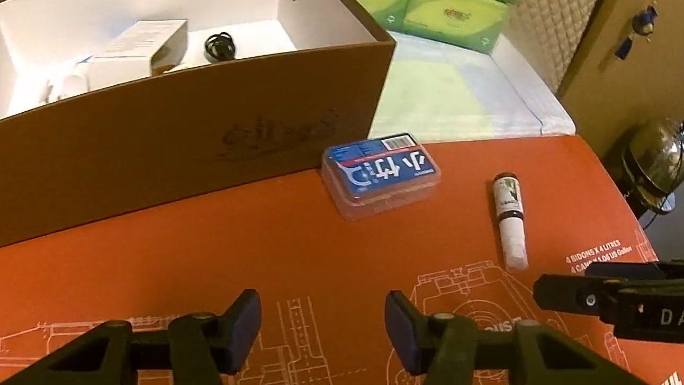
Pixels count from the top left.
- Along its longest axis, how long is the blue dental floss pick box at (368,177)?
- 3.5 inches
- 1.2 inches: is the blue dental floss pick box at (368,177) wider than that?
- yes
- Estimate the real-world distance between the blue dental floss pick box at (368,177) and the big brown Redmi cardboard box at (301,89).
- 3.3 inches
